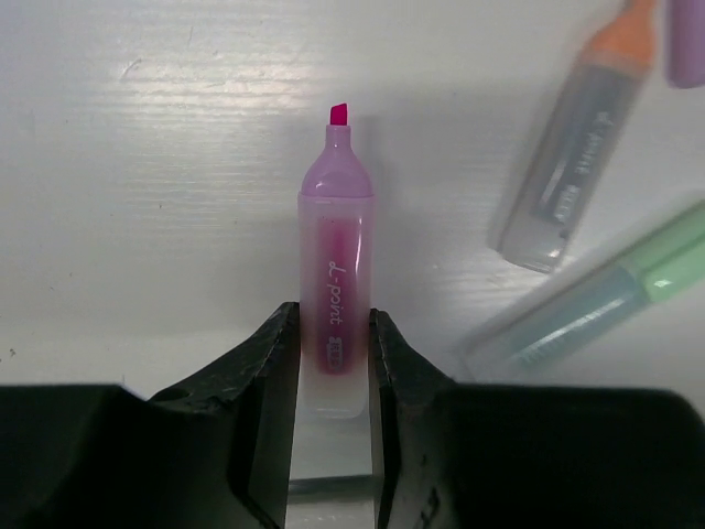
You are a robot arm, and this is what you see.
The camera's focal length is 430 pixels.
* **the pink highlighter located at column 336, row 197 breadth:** 2.1 cm
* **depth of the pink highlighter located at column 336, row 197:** 12.1 cm
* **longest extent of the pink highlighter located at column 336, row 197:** 10.1 cm
